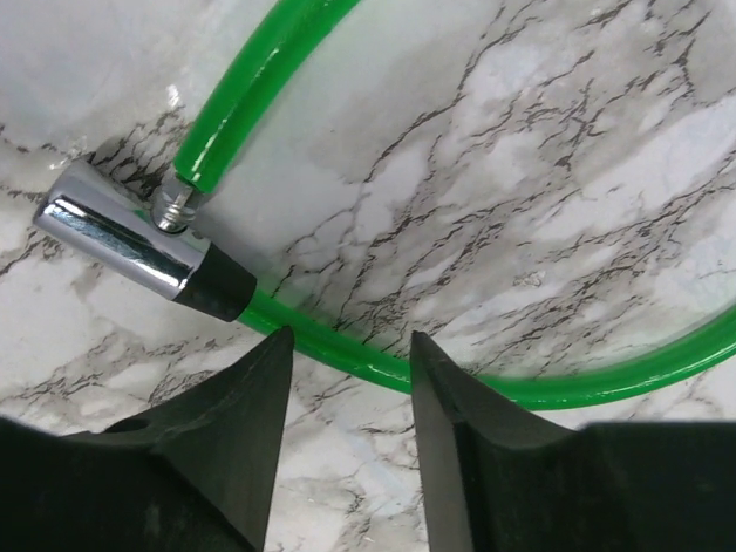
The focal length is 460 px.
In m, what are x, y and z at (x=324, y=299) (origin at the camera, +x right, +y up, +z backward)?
(-0.015, -0.008, -0.161)

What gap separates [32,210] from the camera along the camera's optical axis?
0.443 feet

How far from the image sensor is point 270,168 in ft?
0.447

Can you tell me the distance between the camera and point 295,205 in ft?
0.469

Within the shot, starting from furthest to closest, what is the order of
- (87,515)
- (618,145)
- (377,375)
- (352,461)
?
(352,461) → (377,375) → (618,145) → (87,515)

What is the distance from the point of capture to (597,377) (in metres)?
0.190

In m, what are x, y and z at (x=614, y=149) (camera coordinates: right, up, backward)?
(0.078, 0.040, -0.144)

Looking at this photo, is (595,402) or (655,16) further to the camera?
(595,402)

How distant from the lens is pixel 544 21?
4.88 inches

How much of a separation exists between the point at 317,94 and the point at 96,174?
0.064m

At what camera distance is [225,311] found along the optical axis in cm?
14.0

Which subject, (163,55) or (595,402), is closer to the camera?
(163,55)

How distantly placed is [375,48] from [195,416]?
101 millimetres

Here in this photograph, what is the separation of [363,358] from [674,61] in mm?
135

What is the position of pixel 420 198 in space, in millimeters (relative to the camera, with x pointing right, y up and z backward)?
(17, 24, -146)

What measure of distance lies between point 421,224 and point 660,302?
0.104 m

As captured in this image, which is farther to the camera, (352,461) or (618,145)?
(352,461)

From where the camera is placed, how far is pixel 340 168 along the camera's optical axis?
0.138 metres

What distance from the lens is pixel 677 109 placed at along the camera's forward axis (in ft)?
0.458

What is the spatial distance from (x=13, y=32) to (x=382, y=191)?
0.102 m

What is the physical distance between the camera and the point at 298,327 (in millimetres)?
160

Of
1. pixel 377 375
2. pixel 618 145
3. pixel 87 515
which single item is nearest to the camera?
pixel 87 515

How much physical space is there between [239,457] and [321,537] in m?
0.171
